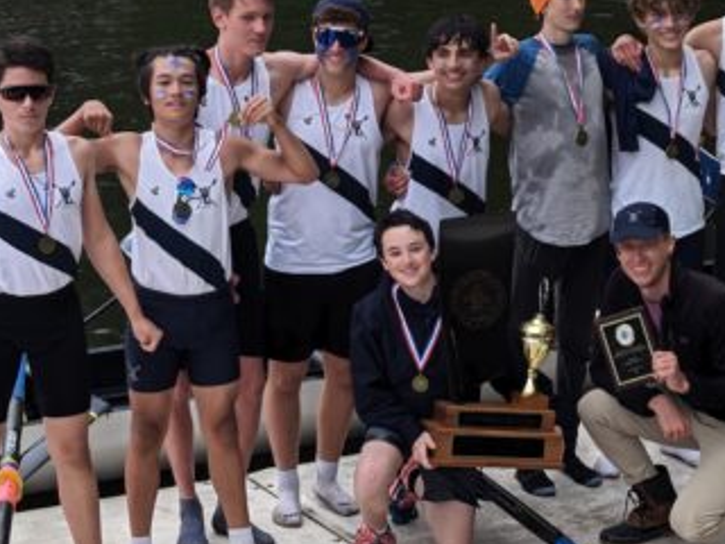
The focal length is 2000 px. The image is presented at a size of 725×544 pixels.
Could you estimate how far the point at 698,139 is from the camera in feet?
27.3

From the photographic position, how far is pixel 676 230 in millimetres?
8270

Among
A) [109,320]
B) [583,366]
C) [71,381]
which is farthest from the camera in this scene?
[109,320]

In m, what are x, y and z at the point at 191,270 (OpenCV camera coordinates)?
(-0.63, 0.00, 7.37)

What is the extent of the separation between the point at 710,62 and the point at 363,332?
1.96 metres

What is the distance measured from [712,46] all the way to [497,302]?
4.86 feet

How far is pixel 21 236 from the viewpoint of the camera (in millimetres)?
6950

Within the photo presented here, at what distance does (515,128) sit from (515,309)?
29.2 inches

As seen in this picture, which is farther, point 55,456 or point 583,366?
point 583,366

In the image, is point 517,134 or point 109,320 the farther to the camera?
point 109,320

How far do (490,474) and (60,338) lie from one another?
7.94ft

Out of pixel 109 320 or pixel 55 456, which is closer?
pixel 55 456

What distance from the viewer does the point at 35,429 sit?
30.1ft

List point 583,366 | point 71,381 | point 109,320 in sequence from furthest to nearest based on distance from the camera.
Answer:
point 109,320
point 583,366
point 71,381

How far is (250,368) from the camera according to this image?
8.01m

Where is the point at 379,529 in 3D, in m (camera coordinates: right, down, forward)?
(0.07, 0.98, 7.68)

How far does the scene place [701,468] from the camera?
7.79 metres

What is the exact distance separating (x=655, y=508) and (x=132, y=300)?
2.28 m

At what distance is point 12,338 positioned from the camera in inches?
276

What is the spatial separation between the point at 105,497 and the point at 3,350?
197 centimetres

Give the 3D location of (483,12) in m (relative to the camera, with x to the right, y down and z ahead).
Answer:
(1.60, -3.41, 26.21)

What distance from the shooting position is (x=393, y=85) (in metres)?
7.92

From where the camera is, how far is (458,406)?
299 inches
